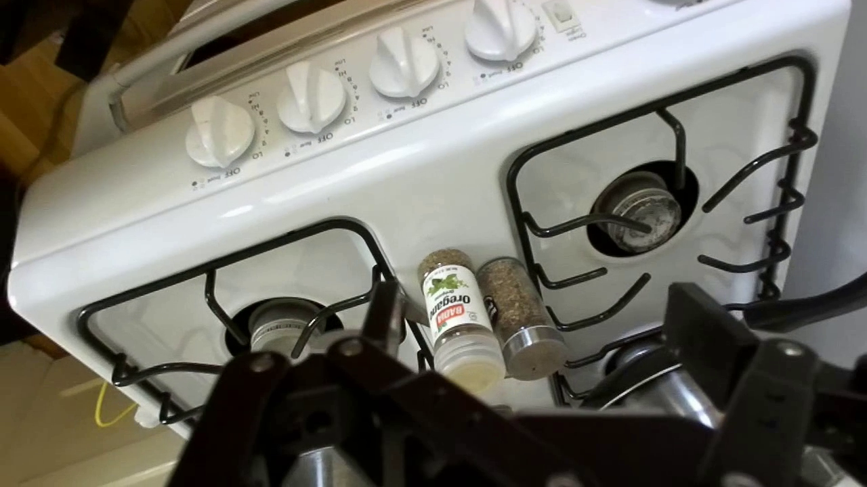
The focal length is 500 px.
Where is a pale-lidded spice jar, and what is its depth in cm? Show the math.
Position in the image: (468, 356)
Edge pixels: (431, 329), (487, 314)
Size in the image = √((487 − 431)² + (329 − 314)²) = 58 px
Real size ≈ 3.9 cm
Distance from the camera = focal length × real size / size in the image = 500 × 3.9 / 58 = 33.6 cm
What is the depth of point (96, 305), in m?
0.36
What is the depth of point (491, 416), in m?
0.09
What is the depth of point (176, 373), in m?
0.44
